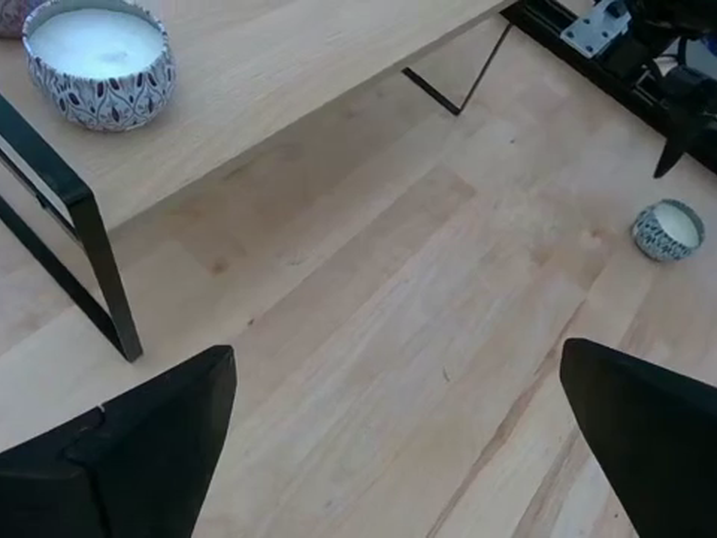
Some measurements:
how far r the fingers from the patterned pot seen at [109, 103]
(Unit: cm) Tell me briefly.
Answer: Around 18.2 cm, I'd say.
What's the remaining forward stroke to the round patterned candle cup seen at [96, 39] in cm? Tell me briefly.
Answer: 14.9 cm or so.
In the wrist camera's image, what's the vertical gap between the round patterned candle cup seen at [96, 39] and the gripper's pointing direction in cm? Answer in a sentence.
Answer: Go 8.2 cm up.
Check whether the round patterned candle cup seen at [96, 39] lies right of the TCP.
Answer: no
